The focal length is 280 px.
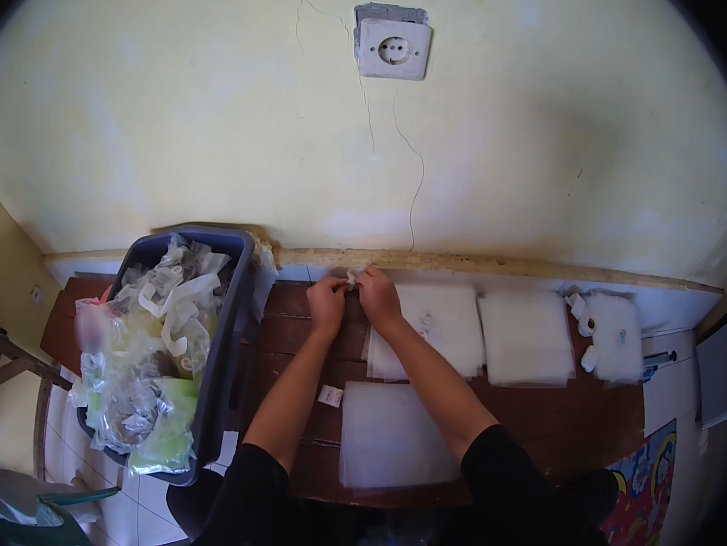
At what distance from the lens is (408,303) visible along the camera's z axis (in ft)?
1.772

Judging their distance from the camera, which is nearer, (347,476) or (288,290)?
(347,476)

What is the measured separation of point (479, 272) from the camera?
0.561 metres

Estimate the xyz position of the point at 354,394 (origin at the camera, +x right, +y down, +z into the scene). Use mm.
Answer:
(-14, 218, 466)

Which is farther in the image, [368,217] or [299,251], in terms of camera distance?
[299,251]

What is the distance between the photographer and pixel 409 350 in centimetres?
42.3

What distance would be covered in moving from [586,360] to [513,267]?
287 mm

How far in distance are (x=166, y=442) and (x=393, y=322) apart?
41.0 cm

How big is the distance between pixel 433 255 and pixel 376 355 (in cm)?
23.3

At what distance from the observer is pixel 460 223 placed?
49.3cm

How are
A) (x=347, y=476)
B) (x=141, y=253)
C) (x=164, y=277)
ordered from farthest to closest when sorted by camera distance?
1. (x=141, y=253)
2. (x=164, y=277)
3. (x=347, y=476)

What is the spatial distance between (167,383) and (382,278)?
40.5 cm

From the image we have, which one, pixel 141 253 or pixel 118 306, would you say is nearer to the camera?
pixel 118 306

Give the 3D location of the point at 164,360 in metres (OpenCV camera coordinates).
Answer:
(-0.326, 0.142, 0.357)

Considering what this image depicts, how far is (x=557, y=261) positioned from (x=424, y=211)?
13.17 inches

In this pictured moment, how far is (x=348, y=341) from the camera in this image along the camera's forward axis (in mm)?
531

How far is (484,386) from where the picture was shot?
1.505 ft

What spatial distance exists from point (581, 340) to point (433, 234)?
1.443 ft

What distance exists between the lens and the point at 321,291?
508 mm

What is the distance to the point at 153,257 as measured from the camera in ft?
1.643

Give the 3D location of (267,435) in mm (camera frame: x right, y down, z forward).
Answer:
(-120, 209, 298)

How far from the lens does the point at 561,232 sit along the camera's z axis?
0.454 m

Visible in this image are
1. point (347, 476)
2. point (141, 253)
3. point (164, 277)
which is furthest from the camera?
point (141, 253)
